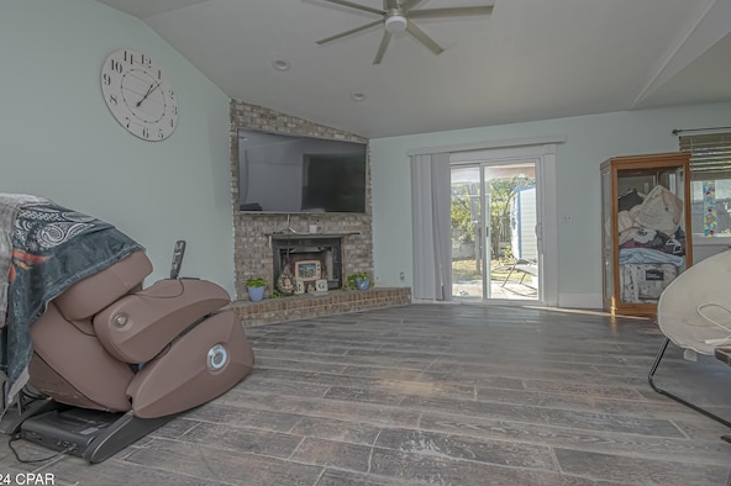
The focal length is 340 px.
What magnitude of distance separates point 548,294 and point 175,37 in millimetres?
4888

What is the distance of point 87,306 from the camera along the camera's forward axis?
1.39 m

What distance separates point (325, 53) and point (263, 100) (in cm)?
110

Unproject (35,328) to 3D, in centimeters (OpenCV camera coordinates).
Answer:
(-130, 34, 133)

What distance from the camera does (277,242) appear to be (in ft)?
13.9

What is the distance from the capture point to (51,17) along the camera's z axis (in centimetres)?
227

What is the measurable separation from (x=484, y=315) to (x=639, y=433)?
2.42 meters

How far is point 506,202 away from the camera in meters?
4.53

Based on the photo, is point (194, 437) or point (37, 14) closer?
point (194, 437)

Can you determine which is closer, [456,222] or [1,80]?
[1,80]

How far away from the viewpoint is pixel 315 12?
2744mm

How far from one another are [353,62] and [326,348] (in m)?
2.67

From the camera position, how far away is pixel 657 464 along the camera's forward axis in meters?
1.35

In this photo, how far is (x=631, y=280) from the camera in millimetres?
3781

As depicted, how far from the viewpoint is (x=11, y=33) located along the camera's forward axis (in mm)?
2064

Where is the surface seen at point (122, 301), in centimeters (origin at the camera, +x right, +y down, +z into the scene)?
(-107, 26, 149)

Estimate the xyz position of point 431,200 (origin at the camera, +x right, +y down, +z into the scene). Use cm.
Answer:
(89, -58, 462)

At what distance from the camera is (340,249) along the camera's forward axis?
468 centimetres

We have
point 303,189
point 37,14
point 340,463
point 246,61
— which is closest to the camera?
point 340,463

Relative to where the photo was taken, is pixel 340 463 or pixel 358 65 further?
pixel 358 65

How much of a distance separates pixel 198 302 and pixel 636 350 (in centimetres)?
312

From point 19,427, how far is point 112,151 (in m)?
1.95

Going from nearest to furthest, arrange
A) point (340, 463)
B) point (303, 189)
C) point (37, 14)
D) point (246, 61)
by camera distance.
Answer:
1. point (340, 463)
2. point (37, 14)
3. point (246, 61)
4. point (303, 189)
